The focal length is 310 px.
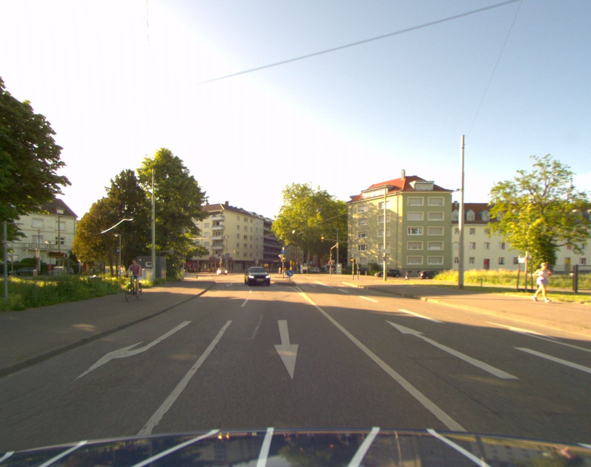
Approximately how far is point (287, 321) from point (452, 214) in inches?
2474

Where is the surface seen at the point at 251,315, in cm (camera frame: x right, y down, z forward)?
(-160, 295, 1081)

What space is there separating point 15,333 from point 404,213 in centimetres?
6417

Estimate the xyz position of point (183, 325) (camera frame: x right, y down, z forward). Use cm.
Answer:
(-341, 280, 896)

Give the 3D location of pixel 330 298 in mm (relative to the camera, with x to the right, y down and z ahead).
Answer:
(1991, 3895, 18348)

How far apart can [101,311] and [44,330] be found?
11.2 ft

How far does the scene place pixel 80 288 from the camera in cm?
1340

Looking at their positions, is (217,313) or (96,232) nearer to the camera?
(217,313)

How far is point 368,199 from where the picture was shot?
70825 mm

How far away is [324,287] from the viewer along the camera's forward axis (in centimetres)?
2892

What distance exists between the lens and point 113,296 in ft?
50.7

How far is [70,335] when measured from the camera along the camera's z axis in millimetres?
6905

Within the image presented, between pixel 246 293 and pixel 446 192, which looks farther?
pixel 446 192

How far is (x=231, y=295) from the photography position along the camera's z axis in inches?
726

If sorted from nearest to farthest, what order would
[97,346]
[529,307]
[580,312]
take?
[97,346] → [580,312] → [529,307]

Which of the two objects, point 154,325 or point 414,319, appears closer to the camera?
point 154,325

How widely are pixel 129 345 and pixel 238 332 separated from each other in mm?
2652

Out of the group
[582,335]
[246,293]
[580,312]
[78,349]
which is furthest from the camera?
[246,293]

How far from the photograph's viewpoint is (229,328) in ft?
27.9

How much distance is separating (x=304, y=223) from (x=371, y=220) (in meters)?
14.9

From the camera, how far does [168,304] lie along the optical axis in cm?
1304

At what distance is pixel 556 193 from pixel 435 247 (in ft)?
81.6

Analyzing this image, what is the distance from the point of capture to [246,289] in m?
23.1
